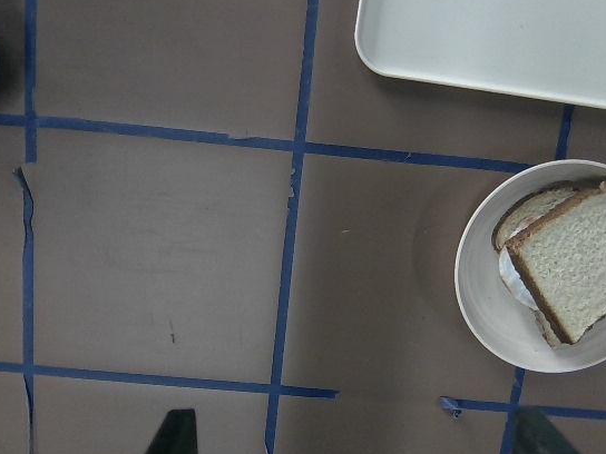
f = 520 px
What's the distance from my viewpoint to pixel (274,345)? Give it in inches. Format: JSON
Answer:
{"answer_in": 19.8}
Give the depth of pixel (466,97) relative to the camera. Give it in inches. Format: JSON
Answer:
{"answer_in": 18.3}
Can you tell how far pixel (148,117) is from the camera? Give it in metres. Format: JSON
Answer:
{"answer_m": 0.466}
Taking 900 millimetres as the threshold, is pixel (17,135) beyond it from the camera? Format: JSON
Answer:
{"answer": false}
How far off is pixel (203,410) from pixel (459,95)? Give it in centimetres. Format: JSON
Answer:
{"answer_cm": 39.0}
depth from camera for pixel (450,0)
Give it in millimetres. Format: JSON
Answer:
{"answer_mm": 449}
